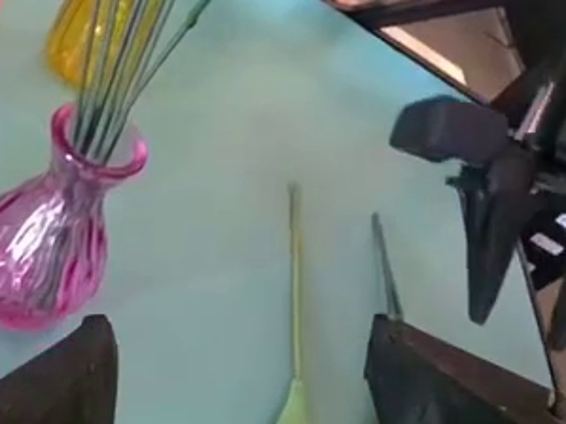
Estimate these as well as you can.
Query: Check if the spot at pixel (284,224) is closer to camera than the pink vase near (42,241). Reply YES or NO.
Result: NO
Query: What depth would a depth sensor at the camera report for the spot at pixel (317,332) in mm?
Result: 384 mm
Query: Depth check: which is nearer the camera, the spot at pixel (390,106) or the spot at pixel (377,224)?
Result: The spot at pixel (377,224)
Query: Which object has the greater depth, the spot at pixel (154,335) or the spot at pixel (65,78)?
Result: The spot at pixel (65,78)
Query: Based on this photo, what's the distance between the spot at pixel (284,224) and the pink vase near (42,241) in mm?
Result: 228 mm
Query: Judge whether the spot at pixel (29,97) lies more than 100 mm away from the camera. Reply YES or NO.
Result: YES
